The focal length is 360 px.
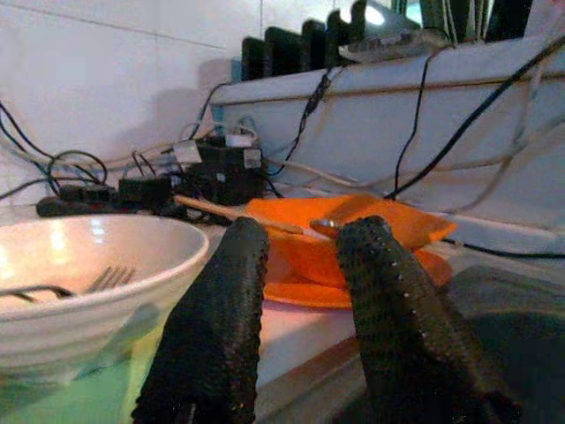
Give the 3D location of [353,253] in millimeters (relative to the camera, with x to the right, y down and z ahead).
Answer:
(18, 12, 91)

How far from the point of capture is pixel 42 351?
0.160m

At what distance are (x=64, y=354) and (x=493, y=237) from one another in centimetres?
44.2

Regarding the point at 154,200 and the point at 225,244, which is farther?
the point at 154,200

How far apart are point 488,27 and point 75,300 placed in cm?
54.6

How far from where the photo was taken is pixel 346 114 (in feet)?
1.854

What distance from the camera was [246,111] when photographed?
31.03 inches

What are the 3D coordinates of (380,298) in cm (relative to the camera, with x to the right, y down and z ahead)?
(2.0, 1.9, 7.3)

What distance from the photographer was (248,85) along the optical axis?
0.745 m

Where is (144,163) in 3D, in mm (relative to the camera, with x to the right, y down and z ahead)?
(-301, -94, 768)

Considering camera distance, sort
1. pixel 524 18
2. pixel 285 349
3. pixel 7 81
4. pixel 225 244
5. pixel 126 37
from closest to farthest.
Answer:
pixel 225 244, pixel 285 349, pixel 524 18, pixel 7 81, pixel 126 37

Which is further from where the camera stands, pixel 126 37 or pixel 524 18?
pixel 126 37

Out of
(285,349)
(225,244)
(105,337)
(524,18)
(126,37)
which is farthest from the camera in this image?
(126,37)

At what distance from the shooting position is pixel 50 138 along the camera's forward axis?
0.656 metres

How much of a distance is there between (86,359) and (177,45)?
0.760m

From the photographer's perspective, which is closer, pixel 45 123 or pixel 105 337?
pixel 105 337

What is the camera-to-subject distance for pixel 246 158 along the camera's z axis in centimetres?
67.8

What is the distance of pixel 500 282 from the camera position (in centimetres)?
35.0

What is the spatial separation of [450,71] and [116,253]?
0.414m

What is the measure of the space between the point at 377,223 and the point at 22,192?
2.466 ft

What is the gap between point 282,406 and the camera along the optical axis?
188mm

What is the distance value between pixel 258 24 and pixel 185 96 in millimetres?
286

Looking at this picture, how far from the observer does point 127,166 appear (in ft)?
2.456
